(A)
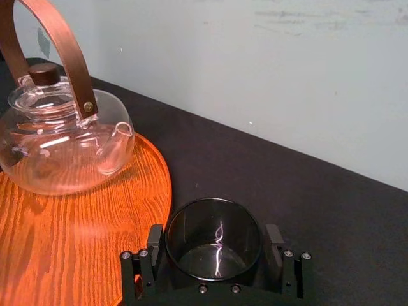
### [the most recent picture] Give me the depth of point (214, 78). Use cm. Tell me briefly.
38.1 centimeters or so.

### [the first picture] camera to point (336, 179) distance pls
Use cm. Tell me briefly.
Roughly 30.2 centimeters from the viewpoint.

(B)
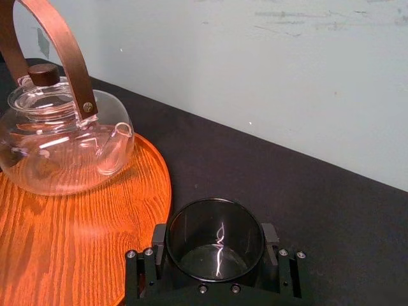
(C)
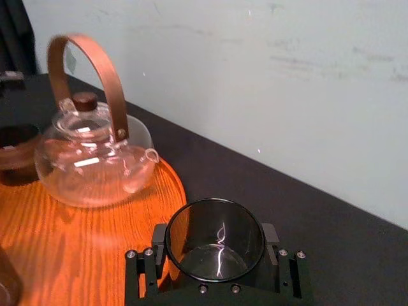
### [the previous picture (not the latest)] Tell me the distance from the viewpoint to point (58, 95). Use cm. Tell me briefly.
About 25.1 centimeters.

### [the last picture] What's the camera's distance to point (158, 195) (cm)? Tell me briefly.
Depth: 33.4 centimeters.

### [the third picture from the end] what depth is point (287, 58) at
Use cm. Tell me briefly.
Looks like 30.2 centimeters.

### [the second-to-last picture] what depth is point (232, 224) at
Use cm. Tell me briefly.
I'd estimate 19.1 centimeters.

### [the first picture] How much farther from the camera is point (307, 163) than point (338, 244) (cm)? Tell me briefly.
Around 9.6 centimeters, I think.

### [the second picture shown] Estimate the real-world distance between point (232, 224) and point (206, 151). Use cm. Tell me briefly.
approx 16.9 centimeters

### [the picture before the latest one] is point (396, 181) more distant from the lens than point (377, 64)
Yep

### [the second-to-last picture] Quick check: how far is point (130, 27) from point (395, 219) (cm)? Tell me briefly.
About 48.1 centimeters apart.

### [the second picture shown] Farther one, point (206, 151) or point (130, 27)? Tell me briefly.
Probably point (130, 27).

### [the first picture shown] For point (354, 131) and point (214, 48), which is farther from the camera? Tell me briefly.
Point (214, 48), it's more distant.

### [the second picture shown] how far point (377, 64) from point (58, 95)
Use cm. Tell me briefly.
I'd say 32.2 centimeters.

